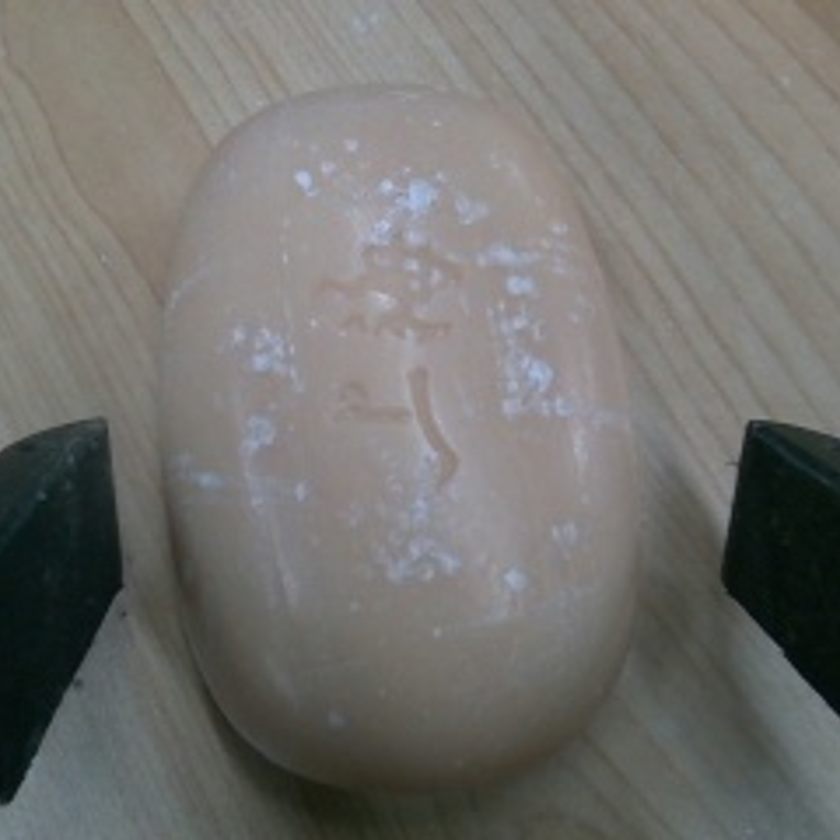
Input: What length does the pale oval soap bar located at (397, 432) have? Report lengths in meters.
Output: 0.087 m
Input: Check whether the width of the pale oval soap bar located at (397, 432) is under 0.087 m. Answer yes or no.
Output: yes
